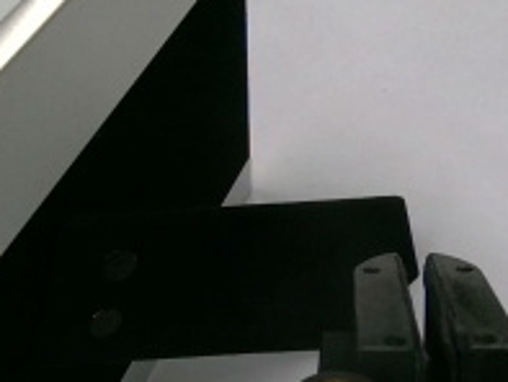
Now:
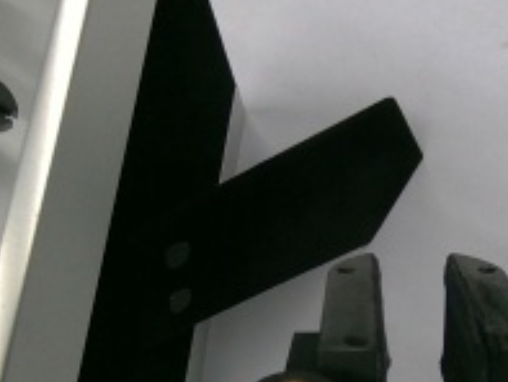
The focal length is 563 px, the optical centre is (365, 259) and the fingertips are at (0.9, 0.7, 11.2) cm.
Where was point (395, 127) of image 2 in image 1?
[398, 222]
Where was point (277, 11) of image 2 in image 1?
[310, 113]
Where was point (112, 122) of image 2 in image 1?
[99, 84]
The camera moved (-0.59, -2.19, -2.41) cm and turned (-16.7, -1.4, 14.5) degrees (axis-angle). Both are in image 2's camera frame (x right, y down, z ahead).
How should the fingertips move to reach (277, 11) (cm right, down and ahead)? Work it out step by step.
In image 1: (310, 113)
Lens distortion: small
With the camera's turn undone = (310, 113) rotated by (16.7, 1.4, -14.5) degrees = (256, -59)
Shift in y = -59 - 11 = -70 px
Pixels from centre = -59 - 259 = -318 px
Depth = (focal length * move down - pixels from centre * move ahead) / shift = (563 * (-2.19) - (-318) * (-2.41)) / (-70) = (-1232.97 - 766.38) / (-70) = -1999.35 / (-70) = 28.6 cm
Right of the camera = (x - centre x) * depth / focal length = (277 - 365) * 28.6 / 563 = -4.5 cm
Down from the camera = (y - centre y) * depth / focal length = (11 - 259) * 28.6 / 563 = -12.6 cm
Offset = (right, down, depth) - fingertips = (-4.5, -12.6, 28.6) - (0.9, 0.7, 11.2) = (-5.4, -13.3, 17.4) cm
Between the fingers? no
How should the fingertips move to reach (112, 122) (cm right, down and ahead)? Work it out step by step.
In image 1: (99, 84)
Lens distortion: small
With the camera's turn undone = (99, 84) rotated by (16.7, 1.4, -14.5) degrees = (22, -29)
Shift in y = -29 - 122 = -151 px
Pixels from centre = -29 - 259 = -288 px
Depth = (focal length * move down - pixels from centre * move ahead) / shift = (563 * (-2.19) - (-288) * (-2.41)) / (-151) = (-1232.97 - 694.08) / (-151) = -1927.05 / (-151) = 12.8 cm
Right of the camera = (x - centre x) * depth / focal length = (112 - 365) * 12.8 / 563 = -5.8 cm
Down from the camera = (y - centre y) * depth / focal length = (122 - 259) * 12.8 / 563 = -3.1 cm
Offset = (right, down, depth) - fingertips = (-5.8, -3.1, 12.8) - (0.9, 0.7, 11.2) = (-6.7, -3.8, 1.6) cm
Between the fingers? no
